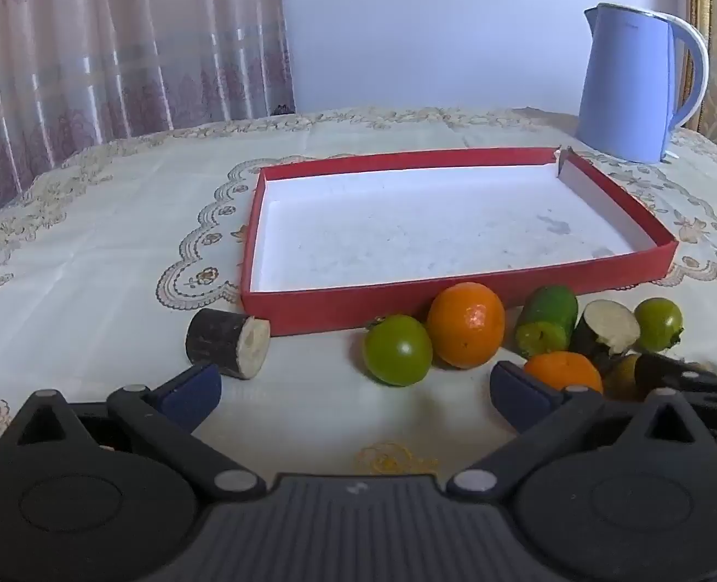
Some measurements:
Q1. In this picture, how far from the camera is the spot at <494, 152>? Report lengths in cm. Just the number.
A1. 37.4

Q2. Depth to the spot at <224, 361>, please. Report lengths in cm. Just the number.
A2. 19.4

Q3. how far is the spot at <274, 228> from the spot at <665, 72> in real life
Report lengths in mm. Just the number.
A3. 564

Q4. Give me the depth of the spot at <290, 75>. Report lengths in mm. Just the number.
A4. 1231

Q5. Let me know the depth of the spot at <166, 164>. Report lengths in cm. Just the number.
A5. 48.6

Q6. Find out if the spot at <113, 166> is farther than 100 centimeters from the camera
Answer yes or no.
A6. no

